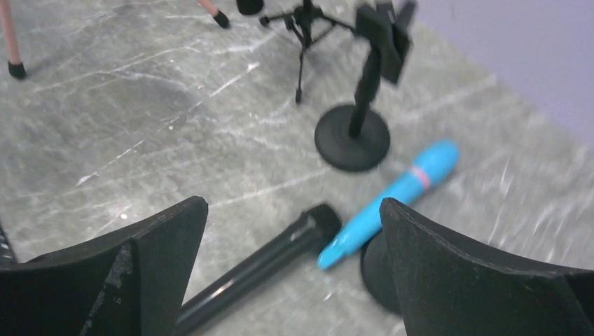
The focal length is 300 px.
The approach depth from the fingertips to the blue microphone at pixel (369,219) is about 0.11 metres.
Seen from the wrist camera, the blue microphone at pixel (369,219) is offset from the fingertips by 0.09 metres right.
